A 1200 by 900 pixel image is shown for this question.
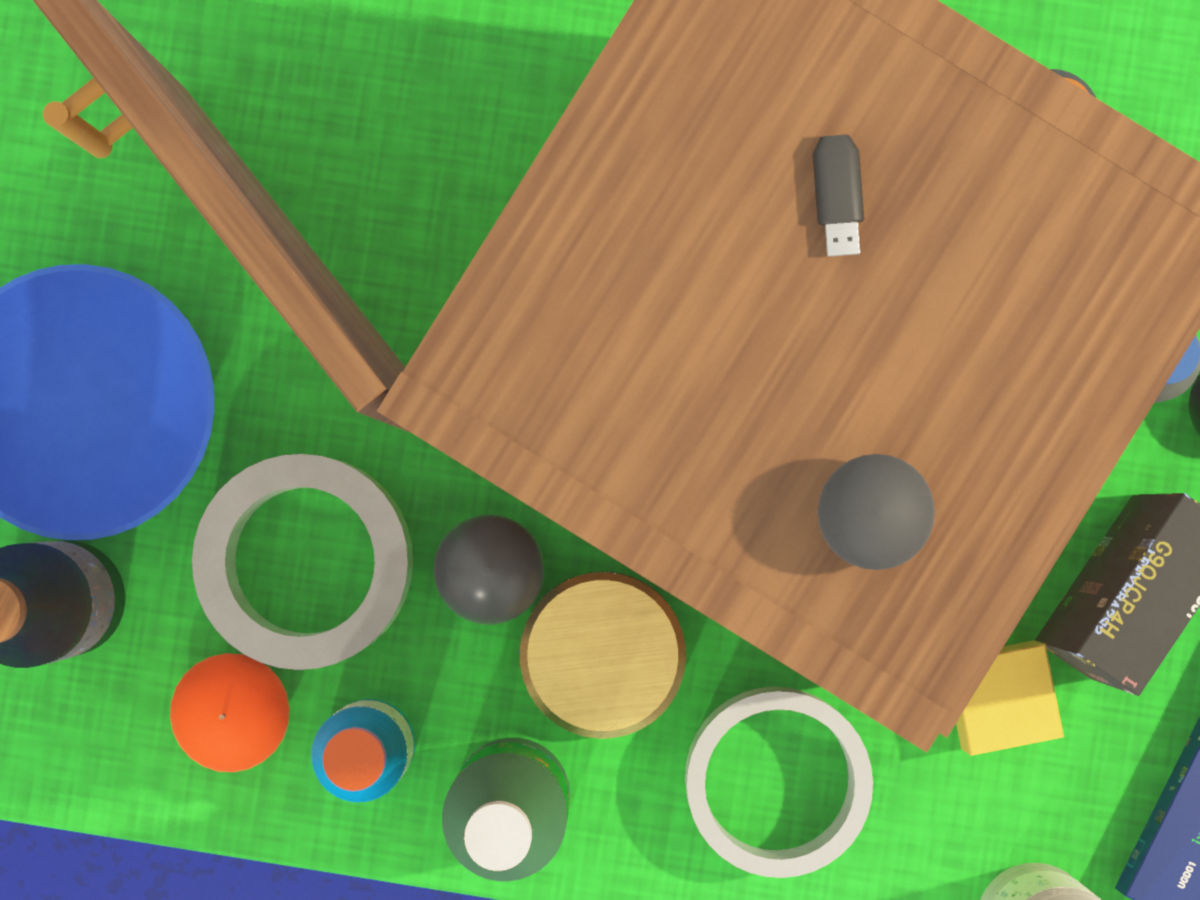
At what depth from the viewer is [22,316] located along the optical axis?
1763 millimetres

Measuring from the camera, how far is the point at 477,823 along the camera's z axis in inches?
60.88

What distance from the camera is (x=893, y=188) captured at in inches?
50.42

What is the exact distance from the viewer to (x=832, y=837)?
68.12 inches

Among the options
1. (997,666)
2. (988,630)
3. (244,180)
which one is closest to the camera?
(988,630)

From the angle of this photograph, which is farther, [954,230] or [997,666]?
[997,666]

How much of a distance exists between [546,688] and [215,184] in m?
0.525

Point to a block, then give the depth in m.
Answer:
(1012,703), 1.729 m

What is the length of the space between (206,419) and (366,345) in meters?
0.318

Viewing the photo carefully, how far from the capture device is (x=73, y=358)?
5.833ft

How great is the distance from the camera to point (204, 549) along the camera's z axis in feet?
5.682

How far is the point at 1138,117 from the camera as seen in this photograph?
1782mm

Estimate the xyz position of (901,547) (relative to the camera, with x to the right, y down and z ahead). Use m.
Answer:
(0.110, 0.035, 1.242)

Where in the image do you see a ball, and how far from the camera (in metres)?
(876, 511), 1.236 metres

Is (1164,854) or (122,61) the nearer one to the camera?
(122,61)

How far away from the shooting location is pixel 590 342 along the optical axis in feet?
4.200

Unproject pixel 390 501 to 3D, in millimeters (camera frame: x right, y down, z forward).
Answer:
(-107, 26, 1746)

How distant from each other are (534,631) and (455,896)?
71.8 centimetres

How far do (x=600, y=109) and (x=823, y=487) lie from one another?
16.5 centimetres
